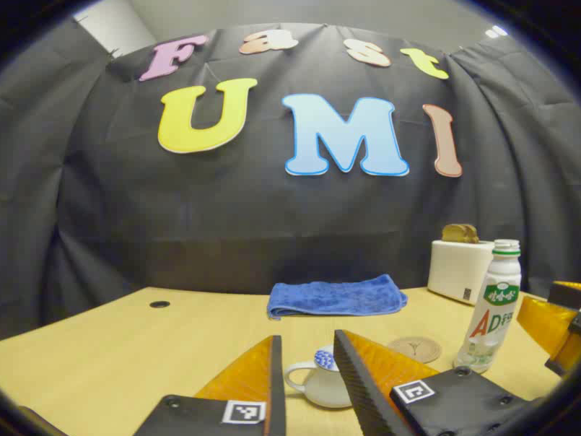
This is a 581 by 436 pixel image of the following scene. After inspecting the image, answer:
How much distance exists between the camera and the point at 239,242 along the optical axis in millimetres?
653

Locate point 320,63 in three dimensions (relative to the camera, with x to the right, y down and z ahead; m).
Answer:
(0.134, -0.711, 0.723)

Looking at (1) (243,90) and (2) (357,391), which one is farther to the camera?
(1) (243,90)

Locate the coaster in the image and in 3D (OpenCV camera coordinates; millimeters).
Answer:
(416, 349), at (210, 233, 271)

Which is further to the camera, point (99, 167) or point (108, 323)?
point (99, 167)

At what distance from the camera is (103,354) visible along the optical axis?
21.4 centimetres

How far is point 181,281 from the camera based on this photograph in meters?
0.649

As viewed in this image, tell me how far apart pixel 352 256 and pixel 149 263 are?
2.155ft

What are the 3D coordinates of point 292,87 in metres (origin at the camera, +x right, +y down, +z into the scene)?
(0.018, -0.543, 0.713)

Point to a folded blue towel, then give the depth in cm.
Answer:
(336, 296), 55.8 cm

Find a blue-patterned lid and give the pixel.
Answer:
[325,359]

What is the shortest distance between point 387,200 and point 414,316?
0.395m

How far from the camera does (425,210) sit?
25.90 inches

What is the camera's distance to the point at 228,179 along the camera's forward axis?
0.664m

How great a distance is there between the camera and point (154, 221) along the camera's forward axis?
0.633 m

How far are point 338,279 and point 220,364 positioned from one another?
1.549 feet

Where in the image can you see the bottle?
(491, 307)

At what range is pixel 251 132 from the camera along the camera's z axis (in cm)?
68.4

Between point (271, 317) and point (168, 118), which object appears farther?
point (168, 118)

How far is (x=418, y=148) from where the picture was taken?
0.663 m

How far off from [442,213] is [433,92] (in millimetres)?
588
